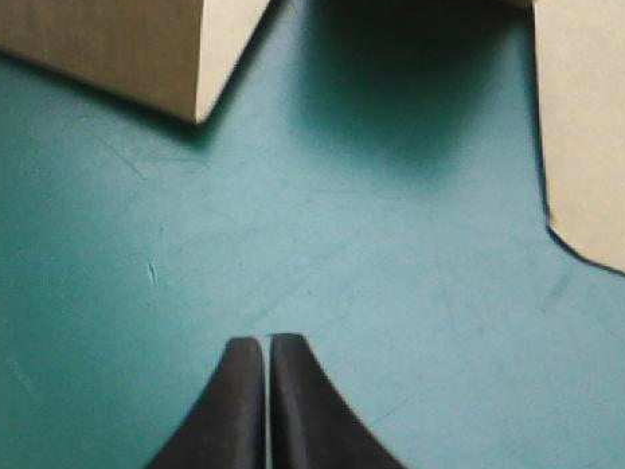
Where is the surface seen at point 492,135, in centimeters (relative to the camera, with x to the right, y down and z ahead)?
(6.8, -3.8, 26.0)

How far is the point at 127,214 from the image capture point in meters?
0.240

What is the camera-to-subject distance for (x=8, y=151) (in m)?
0.248

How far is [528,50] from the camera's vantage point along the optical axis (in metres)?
0.276

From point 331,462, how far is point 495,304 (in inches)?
6.56

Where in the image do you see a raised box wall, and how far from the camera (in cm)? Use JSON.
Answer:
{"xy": [65, 2], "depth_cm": 24.7}

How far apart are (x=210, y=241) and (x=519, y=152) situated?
121mm

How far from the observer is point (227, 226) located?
0.240 metres

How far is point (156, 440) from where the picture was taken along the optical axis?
21.1 centimetres

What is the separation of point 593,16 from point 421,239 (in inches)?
5.00

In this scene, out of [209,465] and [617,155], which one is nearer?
[209,465]

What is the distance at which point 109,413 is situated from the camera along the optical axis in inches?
8.40

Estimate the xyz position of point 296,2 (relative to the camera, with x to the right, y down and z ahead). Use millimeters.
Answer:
(-7, -100, 282)

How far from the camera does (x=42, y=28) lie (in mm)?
256

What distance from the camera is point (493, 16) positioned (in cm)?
28.3

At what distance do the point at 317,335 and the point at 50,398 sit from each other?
3.54 inches

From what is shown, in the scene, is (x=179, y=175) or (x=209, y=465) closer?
(x=209, y=465)

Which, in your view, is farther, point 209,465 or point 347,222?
point 347,222
